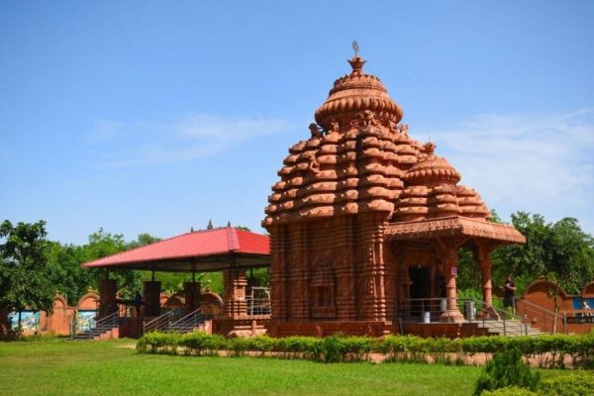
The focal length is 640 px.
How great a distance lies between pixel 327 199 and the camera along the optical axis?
2161cm

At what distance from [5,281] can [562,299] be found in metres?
24.8

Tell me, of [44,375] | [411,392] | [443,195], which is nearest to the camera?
[411,392]

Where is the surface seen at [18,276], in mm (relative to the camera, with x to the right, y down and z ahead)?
(-12993, 3670, 29812)

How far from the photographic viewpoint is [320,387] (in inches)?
475

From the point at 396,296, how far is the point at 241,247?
30.1ft

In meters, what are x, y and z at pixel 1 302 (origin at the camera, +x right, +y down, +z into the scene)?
(-13.68, 4.84, 29.61)

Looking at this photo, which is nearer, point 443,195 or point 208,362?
point 208,362

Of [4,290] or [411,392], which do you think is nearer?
[411,392]

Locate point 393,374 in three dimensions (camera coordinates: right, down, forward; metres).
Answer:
(2.04, 3.74, 13.52)

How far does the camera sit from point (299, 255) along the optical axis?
73.8ft

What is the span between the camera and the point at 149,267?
32875mm

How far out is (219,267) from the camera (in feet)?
114

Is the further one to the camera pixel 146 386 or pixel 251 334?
pixel 251 334

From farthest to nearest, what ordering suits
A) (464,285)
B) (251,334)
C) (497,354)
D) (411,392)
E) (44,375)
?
(464,285)
(251,334)
(44,375)
(411,392)
(497,354)

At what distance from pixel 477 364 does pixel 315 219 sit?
858 centimetres

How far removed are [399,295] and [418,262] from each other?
1574 mm

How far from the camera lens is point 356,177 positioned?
70.8 ft

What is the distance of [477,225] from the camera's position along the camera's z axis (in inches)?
744

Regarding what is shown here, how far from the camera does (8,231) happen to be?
3070 cm

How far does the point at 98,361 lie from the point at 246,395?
27.9 feet

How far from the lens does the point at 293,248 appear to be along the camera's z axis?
22.8 m

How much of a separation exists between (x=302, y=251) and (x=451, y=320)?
606 centimetres
